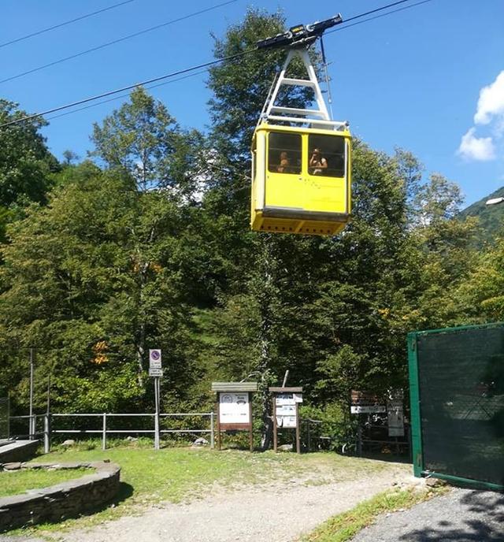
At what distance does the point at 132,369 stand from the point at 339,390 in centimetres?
891

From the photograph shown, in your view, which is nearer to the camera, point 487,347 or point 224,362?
point 487,347

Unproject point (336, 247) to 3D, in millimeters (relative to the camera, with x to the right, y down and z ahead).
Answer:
(3295, -904, 21344)

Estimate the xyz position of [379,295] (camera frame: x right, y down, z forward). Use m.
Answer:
(4.65, 0.91, 20.06)

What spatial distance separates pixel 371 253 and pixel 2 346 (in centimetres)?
1573

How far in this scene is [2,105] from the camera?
136ft

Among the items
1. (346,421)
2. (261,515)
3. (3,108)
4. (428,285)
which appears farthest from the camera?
(3,108)

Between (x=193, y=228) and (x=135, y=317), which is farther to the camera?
(x=193, y=228)

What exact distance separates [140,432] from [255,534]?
11563mm

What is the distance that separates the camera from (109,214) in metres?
26.6

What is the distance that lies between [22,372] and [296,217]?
57.6 feet

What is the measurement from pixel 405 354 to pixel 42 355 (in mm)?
14850

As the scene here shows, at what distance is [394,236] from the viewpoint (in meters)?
21.9

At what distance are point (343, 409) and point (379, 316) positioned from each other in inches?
140

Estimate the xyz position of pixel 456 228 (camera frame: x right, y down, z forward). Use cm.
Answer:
(1576, -325, 4228)

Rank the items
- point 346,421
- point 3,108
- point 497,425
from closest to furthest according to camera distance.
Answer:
point 497,425, point 346,421, point 3,108

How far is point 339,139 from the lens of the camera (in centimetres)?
1048

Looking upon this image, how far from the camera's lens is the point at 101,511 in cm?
910

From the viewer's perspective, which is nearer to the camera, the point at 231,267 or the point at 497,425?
the point at 497,425

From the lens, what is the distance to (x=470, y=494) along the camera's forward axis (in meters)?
6.79

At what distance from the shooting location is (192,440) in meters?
19.6

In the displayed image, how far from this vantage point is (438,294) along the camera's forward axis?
70.6 ft

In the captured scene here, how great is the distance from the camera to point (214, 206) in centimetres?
2864
